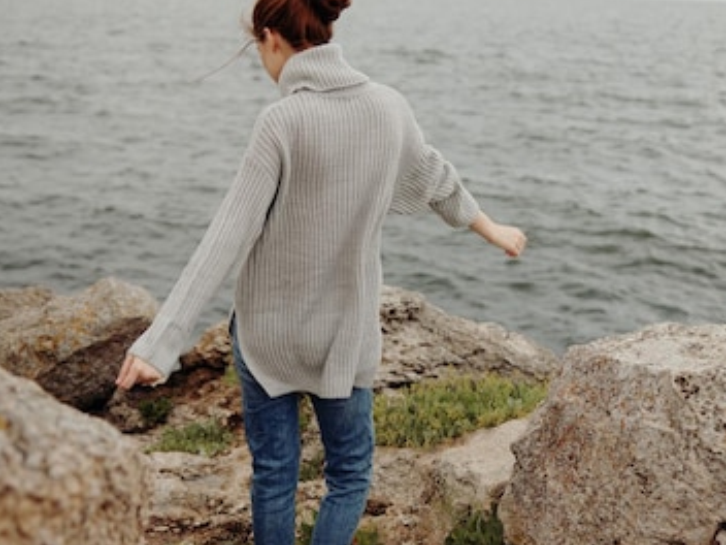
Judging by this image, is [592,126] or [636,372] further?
[592,126]

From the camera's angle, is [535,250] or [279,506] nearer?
[279,506]

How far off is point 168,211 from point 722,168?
20966 mm

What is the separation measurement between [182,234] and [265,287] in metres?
19.0

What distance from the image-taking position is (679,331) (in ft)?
15.7

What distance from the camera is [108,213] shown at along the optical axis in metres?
23.9

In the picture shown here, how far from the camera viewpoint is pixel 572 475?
4.35m

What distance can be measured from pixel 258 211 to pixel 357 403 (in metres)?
1.19

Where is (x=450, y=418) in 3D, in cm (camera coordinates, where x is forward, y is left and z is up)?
(711, -76, -125)

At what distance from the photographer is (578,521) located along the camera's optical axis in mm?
4277

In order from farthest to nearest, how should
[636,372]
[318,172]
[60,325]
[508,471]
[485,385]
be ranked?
[60,325] → [485,385] → [508,471] → [636,372] → [318,172]

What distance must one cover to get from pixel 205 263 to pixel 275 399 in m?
0.94

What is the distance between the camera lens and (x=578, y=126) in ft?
126

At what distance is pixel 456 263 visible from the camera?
20170 mm

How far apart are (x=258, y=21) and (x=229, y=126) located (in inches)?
1408

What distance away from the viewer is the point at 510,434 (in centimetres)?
644

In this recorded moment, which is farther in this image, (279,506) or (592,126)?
(592,126)

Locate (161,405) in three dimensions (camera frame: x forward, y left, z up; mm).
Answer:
(9148, 2177, -1438)

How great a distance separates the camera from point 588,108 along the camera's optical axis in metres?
44.3

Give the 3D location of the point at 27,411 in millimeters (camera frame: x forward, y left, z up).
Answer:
(2431, 958, -396)

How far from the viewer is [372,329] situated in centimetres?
400

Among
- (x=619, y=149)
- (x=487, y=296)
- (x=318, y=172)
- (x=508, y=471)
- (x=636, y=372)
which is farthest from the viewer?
(x=619, y=149)

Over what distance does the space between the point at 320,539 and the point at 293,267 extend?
5.54ft
